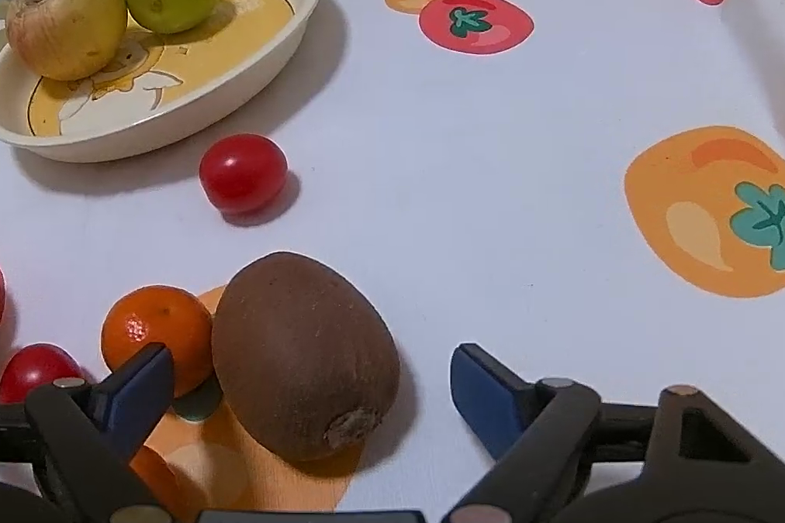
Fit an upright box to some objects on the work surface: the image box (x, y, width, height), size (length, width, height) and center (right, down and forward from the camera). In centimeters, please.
red cherry tomato: [199, 134, 89, 81]; [3.3, 2.2, 2.5]; [-5.6, -3.1, 21.6] cm

